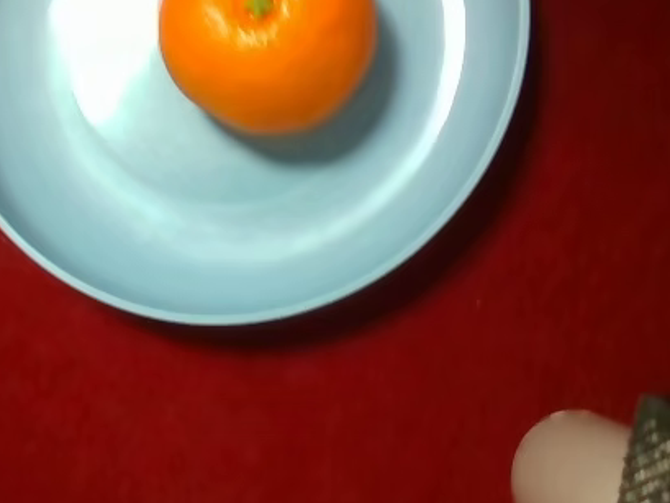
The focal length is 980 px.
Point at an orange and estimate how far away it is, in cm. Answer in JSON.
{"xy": [269, 25], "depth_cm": 31.8}
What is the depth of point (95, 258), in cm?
36.2
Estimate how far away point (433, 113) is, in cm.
36.1
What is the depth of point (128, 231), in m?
0.371
